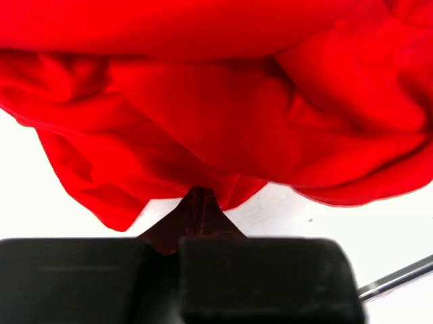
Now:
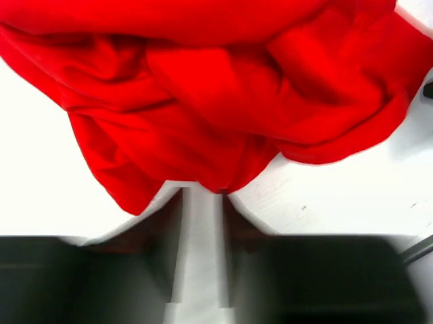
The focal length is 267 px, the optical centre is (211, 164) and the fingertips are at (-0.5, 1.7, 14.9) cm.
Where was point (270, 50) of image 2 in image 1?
[280, 63]
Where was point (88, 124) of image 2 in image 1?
[59, 142]
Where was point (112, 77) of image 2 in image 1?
[66, 99]
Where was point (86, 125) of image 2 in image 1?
[56, 143]
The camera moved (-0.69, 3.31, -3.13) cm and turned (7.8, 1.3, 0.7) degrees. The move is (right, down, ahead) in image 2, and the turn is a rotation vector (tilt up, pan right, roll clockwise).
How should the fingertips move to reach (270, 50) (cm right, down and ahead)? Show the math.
In image 1: (280, 63)
Lens distortion: small
Corrected for the turn = (280, 63) rotated by (-7.8, -1.3, -0.7) degrees = (270, 102)
Disparity in y = 102 - 50 = 52 px
Pixels from centre = 102 - 164 = -62 px
Depth = (focal length * move down - pixels from centre * move ahead) / disparity = (267 * 3.31 - (-62) * (-3.13)) / 52 = (883.77 - 194.06) / 52 = 689.71 / 52 = 13.3 cm
Right of the camera = (x - centre x) * depth / focal length = (270 - 211) * 13.3 / 267 = 2.9 cm
Down from the camera = (y - centre y) * depth / focal length = (50 - 164) * 13.3 / 267 = -5.7 cm
Offset = (right, down, depth) - fingertips = (2.9, -5.7, 13.3) - (-0.5, 1.7, 14.9) = (3.4, -7.4, -1.6) cm
Between the fingers? no
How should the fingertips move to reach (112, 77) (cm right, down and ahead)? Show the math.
In image 1: (66, 99)
Lens distortion: small
Corrected for the turn = (66, 99) rotated by (-7.8, -1.3, -0.7) degrees = (61, 138)
Disparity in y = 138 - 77 = 61 px
Pixels from centre = 138 - 164 = -26 px
Depth = (focal length * move down - pixels from centre * move ahead) / disparity = (267 * 3.31 - (-26) * (-3.13)) / 61 = (883.77 - 81.38) / 61 = 802.39 / 61 = 13.2 cm
Right of the camera = (x - centre x) * depth / focal length = (112 - 211) * 13.2 / 267 = -4.9 cm
Down from the camera = (y - centre y) * depth / focal length = (77 - 164) * 13.2 / 267 = -4.3 cm
Offset = (right, down, depth) - fingertips = (-4.9, -4.3, 13.2) - (-0.5, 1.7, 14.9) = (-4.4, -6.0, -1.7) cm
Between the fingers? no
